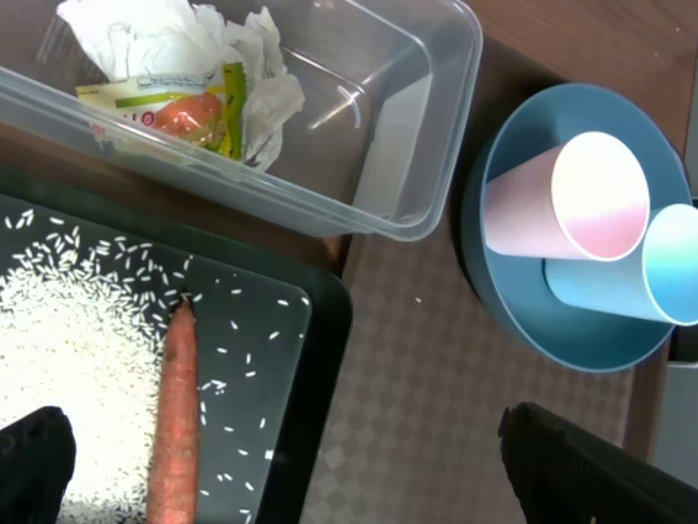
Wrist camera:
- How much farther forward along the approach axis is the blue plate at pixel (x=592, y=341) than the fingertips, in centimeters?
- 21.4 cm
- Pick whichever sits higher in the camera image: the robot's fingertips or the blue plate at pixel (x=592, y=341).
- the blue plate at pixel (x=592, y=341)
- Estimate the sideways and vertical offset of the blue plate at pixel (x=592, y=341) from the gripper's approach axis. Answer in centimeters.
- 22.7 cm right and 13.1 cm down
